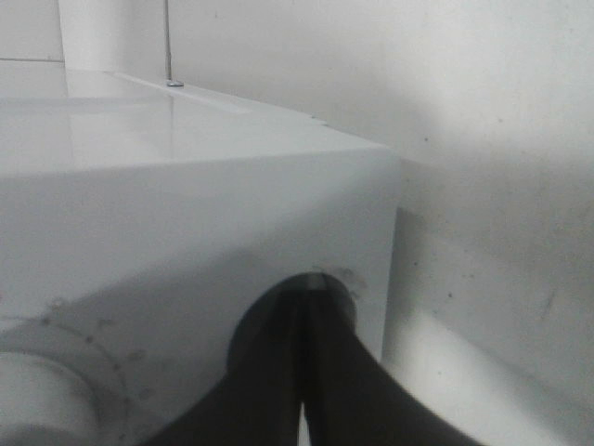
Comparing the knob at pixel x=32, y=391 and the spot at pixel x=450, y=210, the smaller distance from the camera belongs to the knob at pixel x=32, y=391.
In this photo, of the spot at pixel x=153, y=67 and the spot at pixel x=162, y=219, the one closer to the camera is the spot at pixel x=162, y=219.
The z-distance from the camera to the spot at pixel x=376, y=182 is 0.115 meters.
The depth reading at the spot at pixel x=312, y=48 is 0.180 meters.
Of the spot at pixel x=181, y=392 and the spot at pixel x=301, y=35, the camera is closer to the spot at pixel x=181, y=392.
